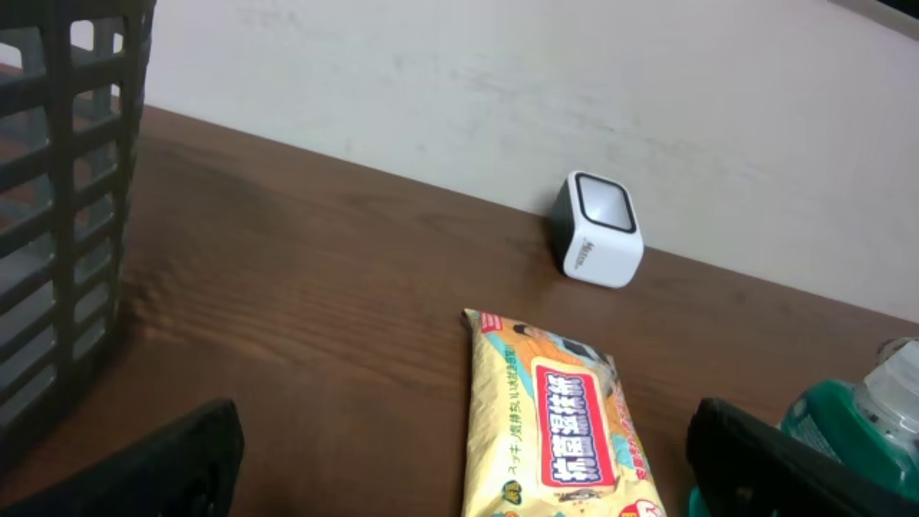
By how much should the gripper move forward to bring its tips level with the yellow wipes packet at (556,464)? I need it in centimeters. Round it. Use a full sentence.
Along the tool axis, the yellow wipes packet at (556,464) sits beyond the tool tip by 12 cm.
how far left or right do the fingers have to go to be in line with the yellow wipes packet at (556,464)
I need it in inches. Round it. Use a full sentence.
Seen from the wrist camera, the yellow wipes packet at (556,464) is offset from the fingertips by 2 in to the right.
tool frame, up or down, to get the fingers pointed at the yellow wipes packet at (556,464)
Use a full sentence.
In the gripper's own frame, pointing straight at the yellow wipes packet at (556,464) requires the gripper to move down.
